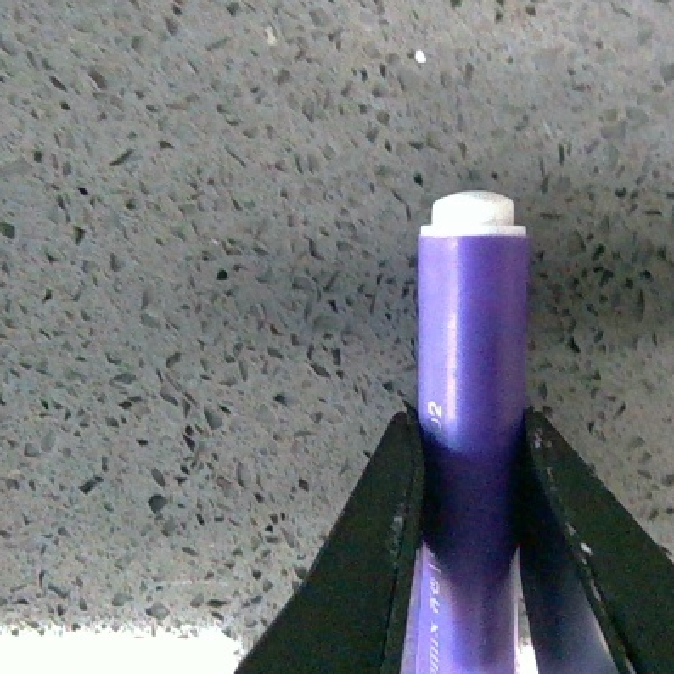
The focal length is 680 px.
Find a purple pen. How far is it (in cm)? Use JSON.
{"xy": [474, 252], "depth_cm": 8.8}
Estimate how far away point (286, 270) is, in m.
0.104
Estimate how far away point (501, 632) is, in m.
0.091
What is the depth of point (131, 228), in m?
0.104
